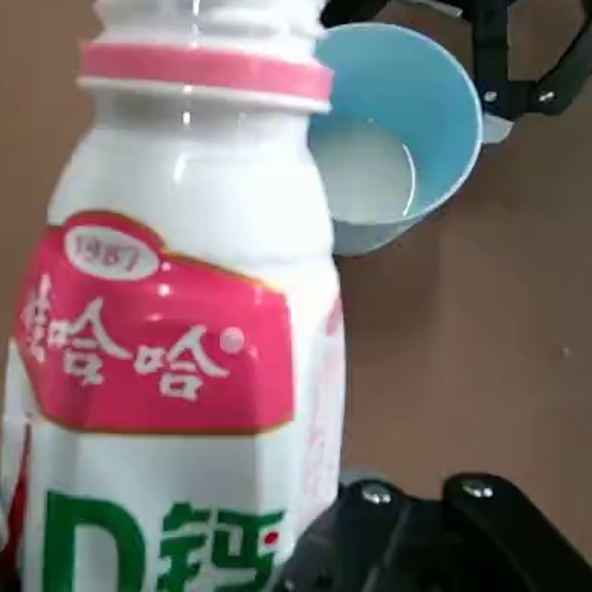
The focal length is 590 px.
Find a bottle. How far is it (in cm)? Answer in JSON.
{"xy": [177, 363], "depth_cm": 7.6}
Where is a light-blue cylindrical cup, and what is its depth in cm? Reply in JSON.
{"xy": [397, 142], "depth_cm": 25.9}
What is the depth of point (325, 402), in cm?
9.0
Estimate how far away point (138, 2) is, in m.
0.08
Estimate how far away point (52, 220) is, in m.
0.09
